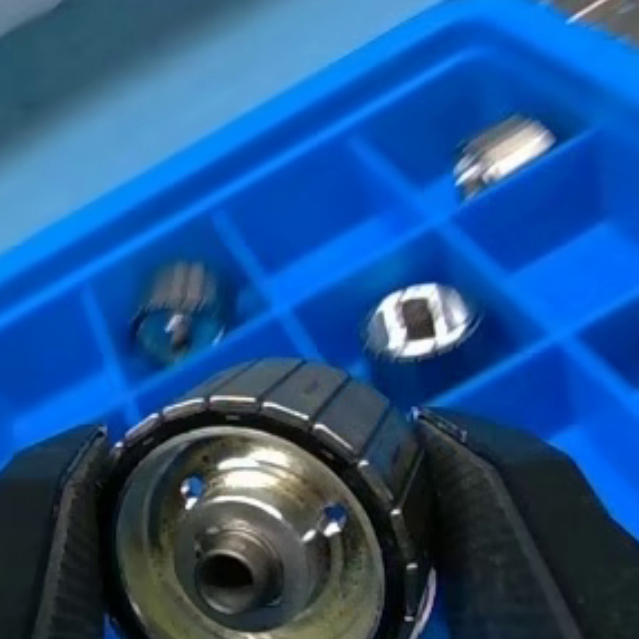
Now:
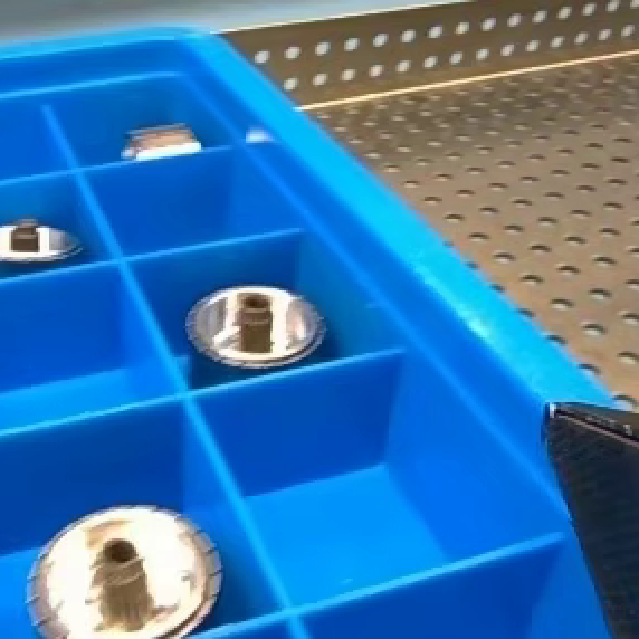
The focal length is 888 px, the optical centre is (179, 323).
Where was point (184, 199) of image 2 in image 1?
[557, 205]
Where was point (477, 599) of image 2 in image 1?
out of view
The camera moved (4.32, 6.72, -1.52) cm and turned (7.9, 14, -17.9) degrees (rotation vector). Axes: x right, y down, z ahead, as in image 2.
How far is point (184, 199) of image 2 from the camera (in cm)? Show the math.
Same point in image 1: (557, 205)
Lens distortion: small
Corrected for the turn = (557, 205) rotated by (-7.9, -14, 17.9) degrees = (321, 411)
Parallax in y = 411 - 199 = 212 px
Pixels from centre = 411 - 323 = 88 px
Depth = (focal length · move down - pixels from centre · move ahead) / parallax = (888 · 6.72 - 88 · (-1.52)) / 212 = (5967.36 - (-133.76)) / 212 = 6101.12 / 212 = 28.8 cm
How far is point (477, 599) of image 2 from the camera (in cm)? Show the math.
Same point in image 1: out of view, so can't triangulate
Estimated depth ≈ 16.0 cm
